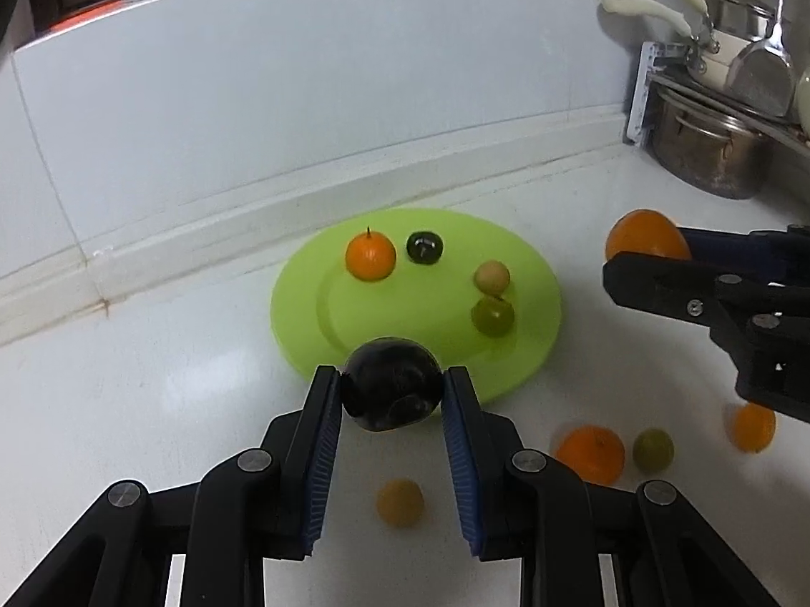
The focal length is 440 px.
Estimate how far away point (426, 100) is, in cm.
41.7
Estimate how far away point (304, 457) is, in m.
0.080
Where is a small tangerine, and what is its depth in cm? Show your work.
Position in the image: (369, 256)
Edge pixels: (352, 238), (389, 275)
Apparent size = sqrt((389 - 352)^2 + (275 - 238)^2) = 52 px
Real size ≈ 4.1 cm
Distance = focal length * real size / apparent size = 440 * 4.1 / 52 = 34.7 cm
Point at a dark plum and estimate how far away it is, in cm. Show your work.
Position in the image: (393, 385)
Edge pixels: (380, 338), (402, 426)
Apparent size = sqrt((402 - 380)^2 + (426 - 338)^2) = 91 px
Real size ≈ 2.5 cm
Distance = focal length * real size / apparent size = 440 * 2.5 / 91 = 12.1 cm
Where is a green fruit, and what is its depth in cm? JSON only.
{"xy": [652, 449], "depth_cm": 20.4}
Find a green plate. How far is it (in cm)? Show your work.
Position in the image: (318, 294)
Edge pixels: (276, 281), (562, 319)
Apparent size = sqrt((562 - 276)^2 + (319 - 281)^2) = 289 px
Real size ≈ 21.7 cm
Distance = focal length * real size / apparent size = 440 * 21.7 / 289 = 33.0 cm
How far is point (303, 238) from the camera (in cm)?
41.4
